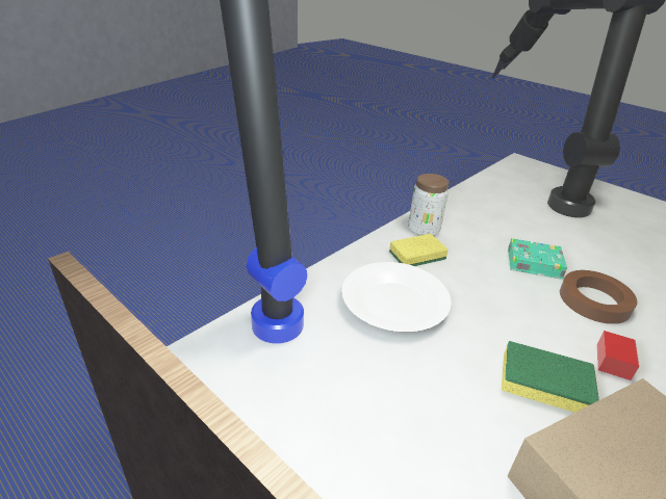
The estimated distance from the plate at pixel (x=396, y=296) to the box at pixel (x=536, y=259) is 28 centimetres.
The estimated distance from the spot at (x=188, y=315) to the sponge at pixel (x=548, y=377) is 127 centimetres.
The estimated distance from the spot at (x=577, y=281) to the spot at (x=551, y=198) is 32 centimetres.
The estimated distance from the spot at (x=43, y=344) to the spot at (x=593, y=468) is 154 centimetres.
